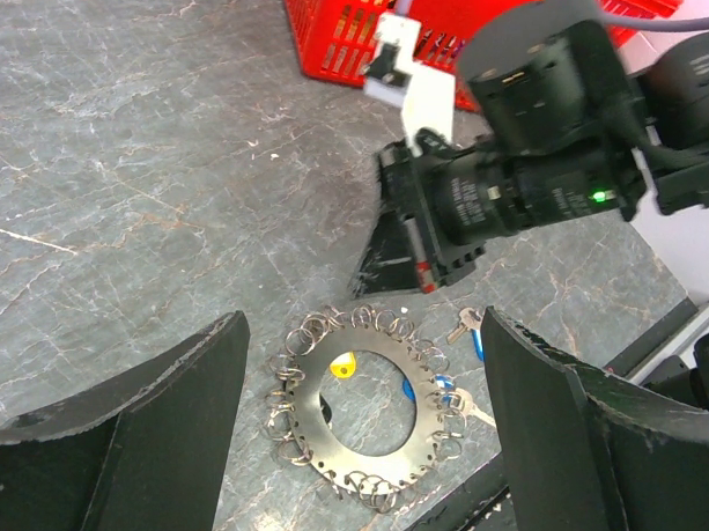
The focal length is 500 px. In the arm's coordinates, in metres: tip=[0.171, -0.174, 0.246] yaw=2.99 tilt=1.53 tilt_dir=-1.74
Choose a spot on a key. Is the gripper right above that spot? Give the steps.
Key: pixel (466, 405)
Where the gripper would land: (216, 493)
Error right in the picture ≈ 0.204 m
Error up in the picture ≈ 0.090 m
Picture right, in the arm's axes = (cos(yaw), sin(yaw)) = (cos(2.99), sin(2.99)) = (-0.989, 0.151)
Picture up, in the arm's axes = (-sin(yaw), cos(yaw)) = (-0.151, -0.989)
Move = error right × picture right + error up × picture up = 0.204 × (-0.989, 0.151) + 0.090 × (-0.151, -0.989) = (-0.215, -0.058) m
New position = tip + move = (0.171, -0.174) + (-0.215, -0.058) = (-0.044, -0.232) m
Length of the move = √((-0.215)² + (-0.058)²) = 0.223 m
Lined up (within 0.02 m)? 0.223 ≥ 0.02, so no
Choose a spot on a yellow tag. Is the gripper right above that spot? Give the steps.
Yellow tag: pixel (344, 364)
Where the gripper would land: (216, 493)
Error right in the picture ≈ 0.085 m
Error up in the picture ≈ 0.106 m
Picture right, in the arm's axes = (cos(yaw), sin(yaw)) = (cos(2.99), sin(2.99)) = (-0.989, 0.151)
Picture up, in the arm's axes = (-sin(yaw), cos(yaw)) = (-0.151, -0.989)
Move = error right × picture right + error up × picture up = 0.085 × (-0.989, 0.151) + 0.106 × (-0.151, -0.989) = (-0.100, -0.092) m
New position = tip + move = (0.171, -0.174) + (-0.100, -0.092) = (0.071, -0.266) m
Length of the move = √((-0.100)² + (-0.092)²) = 0.136 m
Lined up (within 0.02 m)? 0.136 ≥ 0.02, so no
